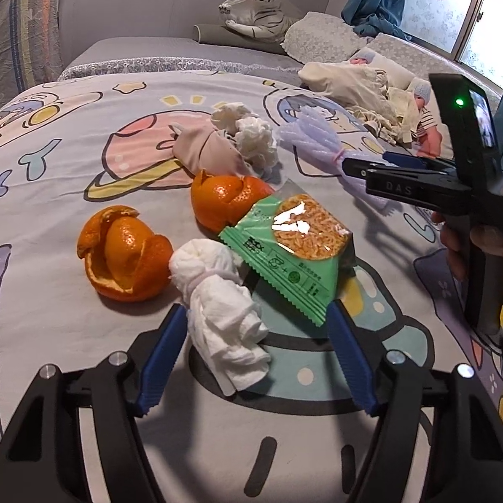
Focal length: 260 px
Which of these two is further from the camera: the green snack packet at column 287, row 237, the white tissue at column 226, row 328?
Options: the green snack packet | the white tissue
the green snack packet
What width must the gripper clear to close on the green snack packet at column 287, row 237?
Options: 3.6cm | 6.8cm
6.8cm
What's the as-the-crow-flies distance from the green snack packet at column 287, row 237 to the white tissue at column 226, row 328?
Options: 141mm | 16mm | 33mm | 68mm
68mm
